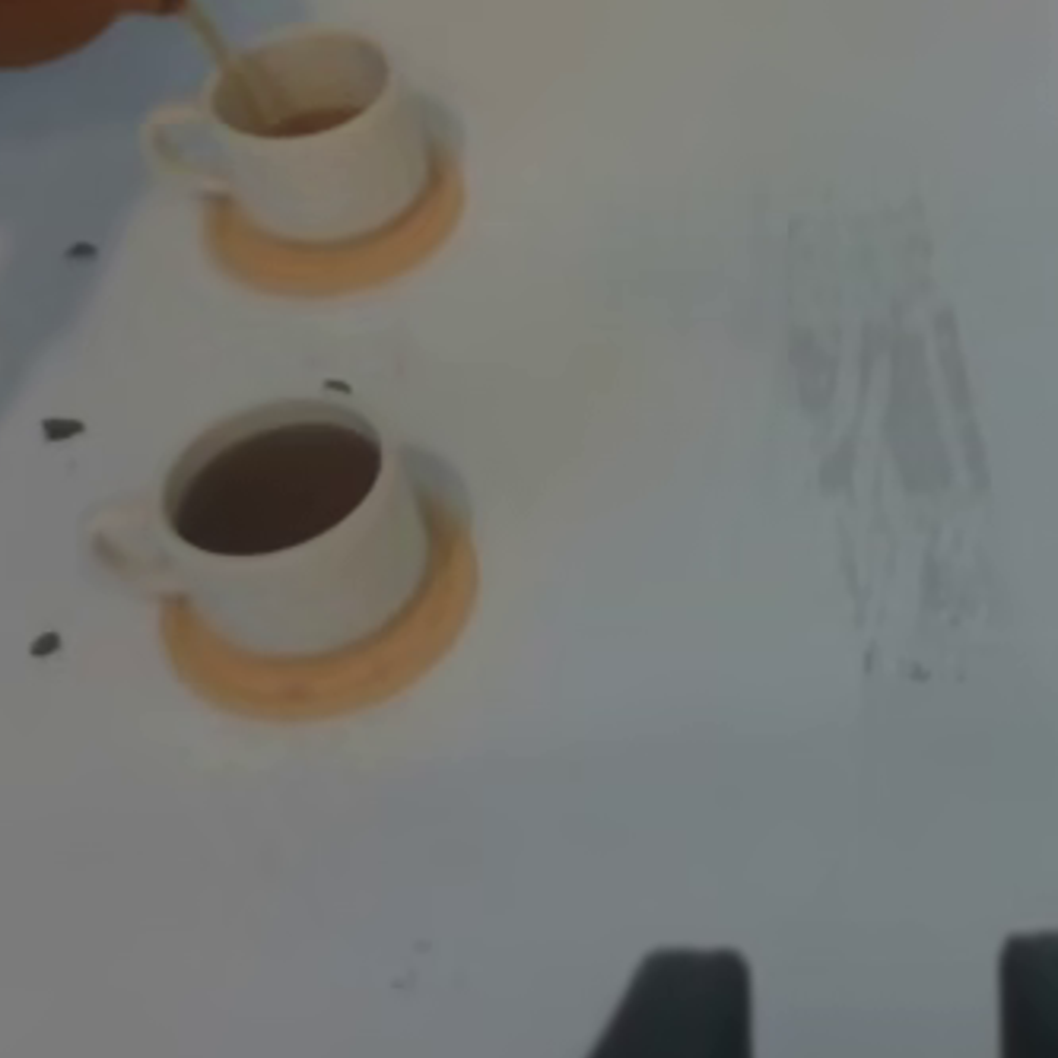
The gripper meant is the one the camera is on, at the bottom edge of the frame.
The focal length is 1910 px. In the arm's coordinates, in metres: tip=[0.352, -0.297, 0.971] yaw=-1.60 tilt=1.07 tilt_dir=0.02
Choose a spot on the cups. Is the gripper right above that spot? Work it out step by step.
Cups: pixel (281, 525)
Where the gripper would land: below the image
Gap right in the image ≈ -0.133 m
Gap up in the image ≈ 0.218 m
Image right, in the arm's axes = (cos(yaw), sin(yaw)) = (cos(-1.60), sin(-1.60)) = (-0.029, -1.000)
Image up, in the arm's axes = (-sin(yaw), cos(yaw)) = (1.000, -0.029)
Move = gap right × image right + gap up × image up = -0.133 × (-0.029, -1.000) + 0.218 × (1.000, -0.029) = (0.222, 0.127) m
Target = tip + move = (0.352, -0.297) + (0.222, 0.127) = (0.574, -0.170) m
Length of the move = √(0.222² + 0.127²) = 0.256 m
Lined up (within 0.02 m)? 0.256 ≥ 0.02, so no
